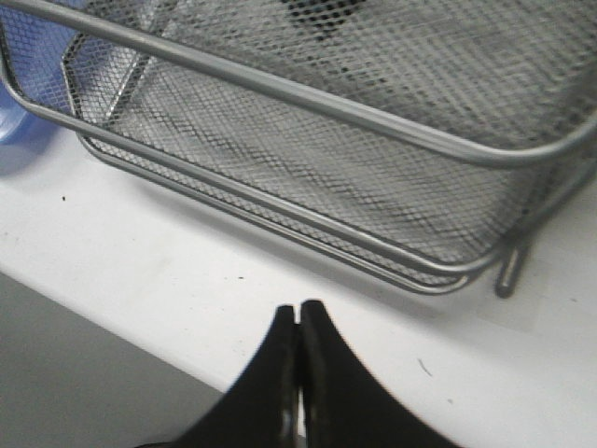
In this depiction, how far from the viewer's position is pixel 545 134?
110 mm

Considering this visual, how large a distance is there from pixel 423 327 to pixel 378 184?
84 millimetres

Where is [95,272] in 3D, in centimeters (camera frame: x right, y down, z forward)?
(-12.8, 3.8, 29.5)

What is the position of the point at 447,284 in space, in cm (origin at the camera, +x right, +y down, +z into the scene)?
(7.0, 3.3, 21.2)

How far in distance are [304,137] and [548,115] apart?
0.621 feet

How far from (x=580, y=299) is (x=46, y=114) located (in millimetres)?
293

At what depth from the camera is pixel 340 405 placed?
0.069 meters

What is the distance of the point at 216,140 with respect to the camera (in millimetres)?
300

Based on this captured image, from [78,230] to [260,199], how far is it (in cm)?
14.0

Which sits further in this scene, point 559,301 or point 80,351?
point 80,351

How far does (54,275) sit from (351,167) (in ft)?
0.663

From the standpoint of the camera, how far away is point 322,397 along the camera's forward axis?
0.238 ft

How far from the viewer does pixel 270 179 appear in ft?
0.925

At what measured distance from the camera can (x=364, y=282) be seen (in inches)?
10.50

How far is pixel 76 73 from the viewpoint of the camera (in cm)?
26.8

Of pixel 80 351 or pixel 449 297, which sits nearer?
pixel 449 297

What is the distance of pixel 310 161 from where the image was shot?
0.285m

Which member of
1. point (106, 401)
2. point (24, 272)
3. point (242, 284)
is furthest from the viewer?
point (106, 401)

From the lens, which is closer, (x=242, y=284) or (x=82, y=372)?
(x=242, y=284)

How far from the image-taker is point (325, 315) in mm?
104

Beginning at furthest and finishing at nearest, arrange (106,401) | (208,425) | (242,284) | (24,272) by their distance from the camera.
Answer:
(106,401), (24,272), (242,284), (208,425)

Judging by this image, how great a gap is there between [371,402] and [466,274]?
0.348 ft

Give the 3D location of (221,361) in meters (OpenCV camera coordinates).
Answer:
(-0.043, 0.085, 0.265)
